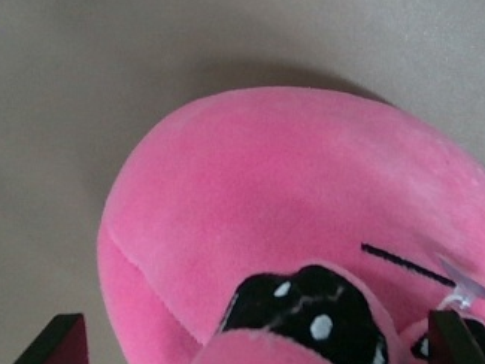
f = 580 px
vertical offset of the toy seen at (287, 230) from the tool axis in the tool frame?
Up: 21 millimetres

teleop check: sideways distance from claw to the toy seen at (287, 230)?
Right: 8 millimetres

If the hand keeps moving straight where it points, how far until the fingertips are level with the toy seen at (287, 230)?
18 millimetres

